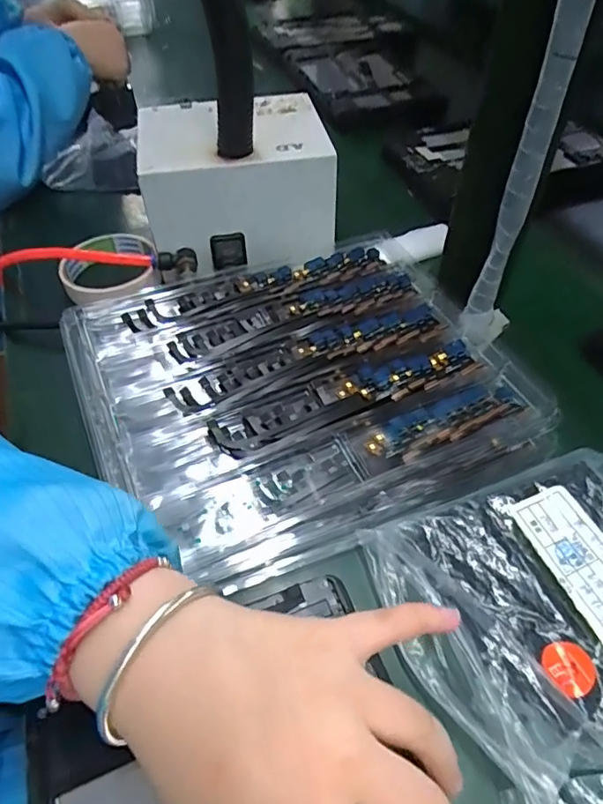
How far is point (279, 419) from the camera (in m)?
0.35
